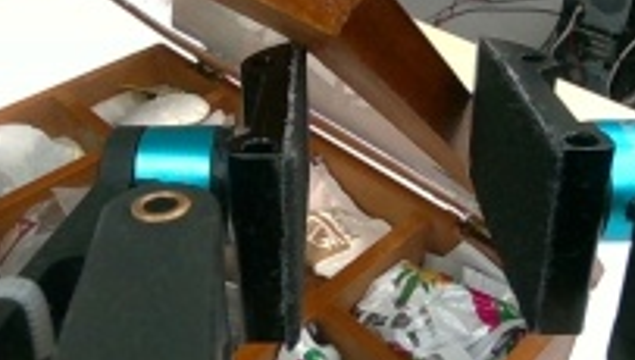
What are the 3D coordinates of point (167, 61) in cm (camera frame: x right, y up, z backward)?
(-8.0, 6.4, -36.4)

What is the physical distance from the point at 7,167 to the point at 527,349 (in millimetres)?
220

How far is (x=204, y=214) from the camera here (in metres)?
0.071

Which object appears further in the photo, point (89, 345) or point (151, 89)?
point (151, 89)

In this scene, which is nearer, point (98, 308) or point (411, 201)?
point (98, 308)

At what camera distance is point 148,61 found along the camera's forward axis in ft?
1.197

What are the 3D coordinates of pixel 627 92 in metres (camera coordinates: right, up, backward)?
(0.730, 0.207, -1.568)

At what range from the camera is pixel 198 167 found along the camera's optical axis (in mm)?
84

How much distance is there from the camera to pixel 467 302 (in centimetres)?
23.3

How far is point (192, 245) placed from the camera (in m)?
0.066

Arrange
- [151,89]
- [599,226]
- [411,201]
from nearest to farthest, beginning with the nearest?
[599,226], [411,201], [151,89]

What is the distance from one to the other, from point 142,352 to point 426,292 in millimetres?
191

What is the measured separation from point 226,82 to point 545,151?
0.880ft

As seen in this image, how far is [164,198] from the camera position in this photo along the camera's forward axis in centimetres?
7.3

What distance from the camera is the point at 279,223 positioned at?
0.269 feet

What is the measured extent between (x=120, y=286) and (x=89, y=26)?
1.585 feet

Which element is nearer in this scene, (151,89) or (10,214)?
(10,214)

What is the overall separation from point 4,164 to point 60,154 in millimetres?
23

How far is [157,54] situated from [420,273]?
0.201 m

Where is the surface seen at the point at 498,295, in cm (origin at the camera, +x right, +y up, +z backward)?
(6.3, -4.0, -23.7)

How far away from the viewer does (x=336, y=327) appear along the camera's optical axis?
0.225 metres

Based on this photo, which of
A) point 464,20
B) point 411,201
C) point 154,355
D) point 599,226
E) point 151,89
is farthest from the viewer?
point 464,20

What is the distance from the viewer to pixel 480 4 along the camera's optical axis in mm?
1975
